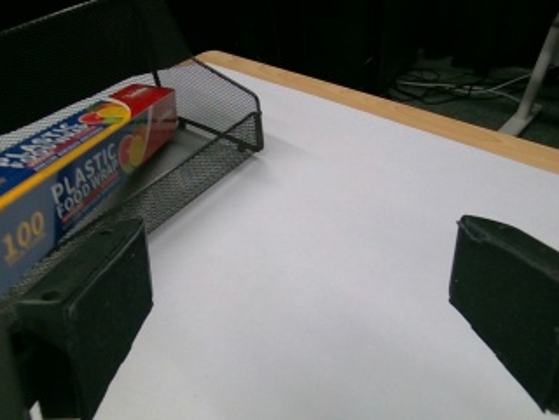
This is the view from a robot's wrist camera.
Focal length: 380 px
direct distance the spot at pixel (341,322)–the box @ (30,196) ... 230 millimetres
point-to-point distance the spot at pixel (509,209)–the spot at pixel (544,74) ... 1469 millimetres
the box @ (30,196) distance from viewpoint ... 243 millimetres
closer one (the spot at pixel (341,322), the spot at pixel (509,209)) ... the spot at pixel (341,322)
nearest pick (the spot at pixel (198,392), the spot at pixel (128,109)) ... the spot at pixel (198,392)
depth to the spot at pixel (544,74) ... 1465 millimetres
